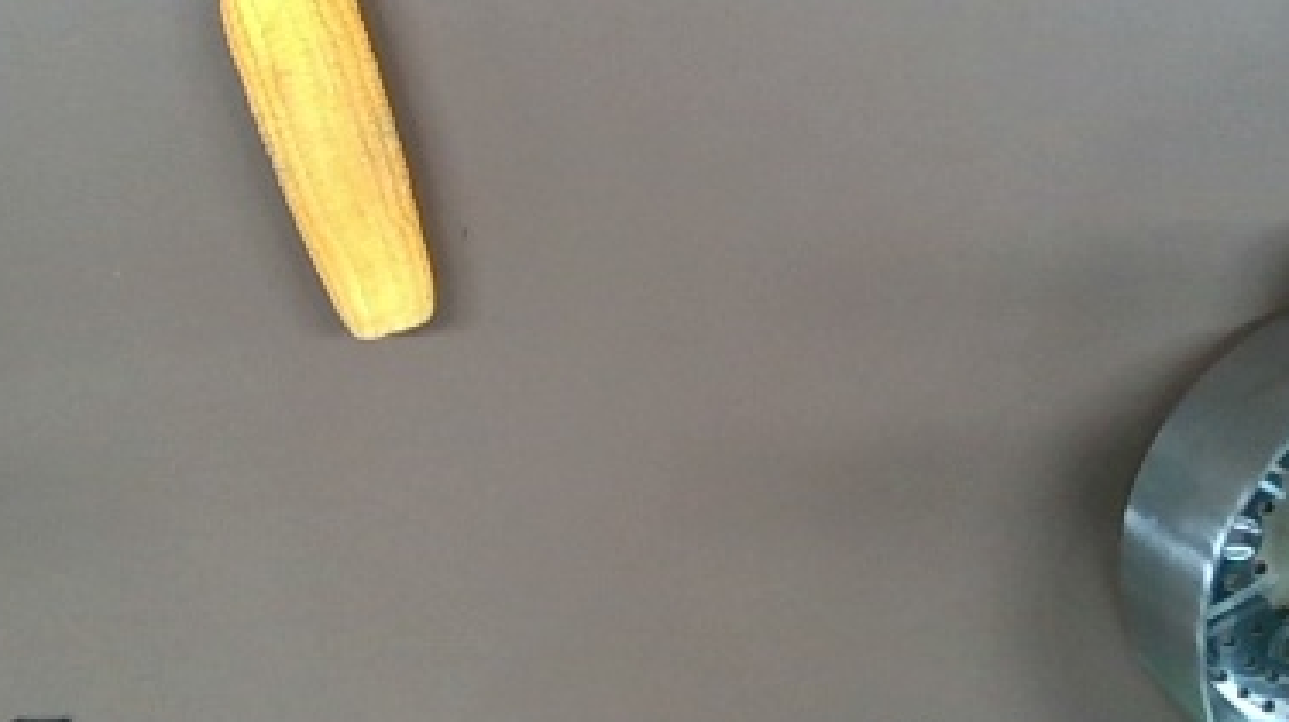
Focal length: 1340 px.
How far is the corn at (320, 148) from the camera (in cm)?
51.1
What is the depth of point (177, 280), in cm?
56.2
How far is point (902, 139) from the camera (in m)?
0.55
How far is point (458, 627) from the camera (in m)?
0.60
